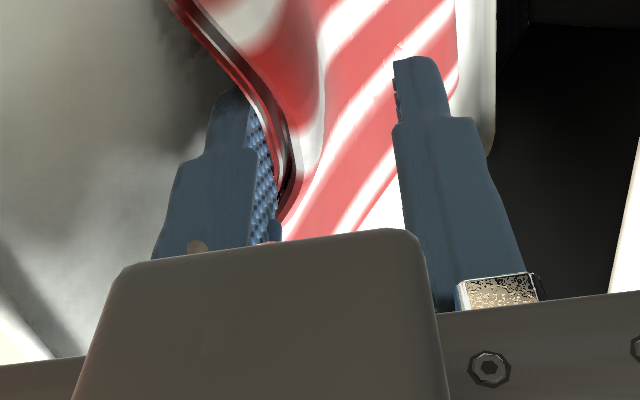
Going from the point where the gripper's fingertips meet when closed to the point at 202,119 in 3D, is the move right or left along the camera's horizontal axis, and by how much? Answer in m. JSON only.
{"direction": "left", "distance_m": 0.034}

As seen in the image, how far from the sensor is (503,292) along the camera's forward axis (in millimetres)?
85

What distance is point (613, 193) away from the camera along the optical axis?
34.1 cm

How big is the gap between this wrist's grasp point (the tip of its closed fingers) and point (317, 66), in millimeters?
15

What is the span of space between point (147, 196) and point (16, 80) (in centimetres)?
4.3

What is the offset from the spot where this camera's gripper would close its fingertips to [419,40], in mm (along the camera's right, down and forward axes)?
(38, -44, 85)

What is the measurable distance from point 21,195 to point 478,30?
0.283 meters

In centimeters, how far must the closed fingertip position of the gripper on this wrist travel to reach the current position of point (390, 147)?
8.6

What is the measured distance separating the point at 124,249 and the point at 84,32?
0.051 meters

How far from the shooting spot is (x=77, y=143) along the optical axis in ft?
0.409

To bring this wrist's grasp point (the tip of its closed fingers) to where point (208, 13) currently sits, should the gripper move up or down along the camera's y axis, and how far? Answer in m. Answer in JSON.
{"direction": "up", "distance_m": 0.018}

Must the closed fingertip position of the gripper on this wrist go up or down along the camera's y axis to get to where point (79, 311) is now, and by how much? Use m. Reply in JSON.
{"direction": "down", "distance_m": 0.047}

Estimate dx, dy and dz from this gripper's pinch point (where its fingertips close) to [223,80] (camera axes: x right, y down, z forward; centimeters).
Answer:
(-2.9, -1.1, 0.3)

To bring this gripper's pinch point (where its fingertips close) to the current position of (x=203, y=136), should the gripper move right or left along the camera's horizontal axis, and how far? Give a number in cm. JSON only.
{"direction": "left", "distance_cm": 3.4}

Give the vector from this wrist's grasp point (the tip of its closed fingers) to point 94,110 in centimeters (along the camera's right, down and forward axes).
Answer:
(-5.2, 0.3, -3.0)

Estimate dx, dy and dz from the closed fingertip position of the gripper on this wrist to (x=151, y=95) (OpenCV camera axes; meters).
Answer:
(-0.043, -0.003, -0.017)

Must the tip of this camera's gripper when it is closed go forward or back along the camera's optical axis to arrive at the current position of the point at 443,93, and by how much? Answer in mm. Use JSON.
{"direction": "back", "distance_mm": 26}

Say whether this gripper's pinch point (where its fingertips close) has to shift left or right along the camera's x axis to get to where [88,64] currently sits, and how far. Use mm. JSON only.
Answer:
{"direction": "left", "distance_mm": 51}

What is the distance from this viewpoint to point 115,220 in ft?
0.453

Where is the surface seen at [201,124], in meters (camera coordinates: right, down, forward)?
(-0.031, -0.020, 0.156)
